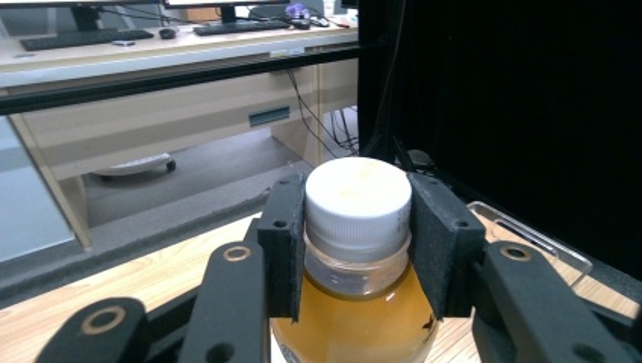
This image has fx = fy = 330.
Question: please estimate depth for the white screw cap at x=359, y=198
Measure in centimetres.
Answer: 8

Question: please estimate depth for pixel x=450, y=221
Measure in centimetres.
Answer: 7

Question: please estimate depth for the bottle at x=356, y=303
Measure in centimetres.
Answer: 8

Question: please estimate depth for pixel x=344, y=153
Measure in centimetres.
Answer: 198

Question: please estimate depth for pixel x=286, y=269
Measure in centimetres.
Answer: 7

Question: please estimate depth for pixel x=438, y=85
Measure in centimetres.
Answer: 152

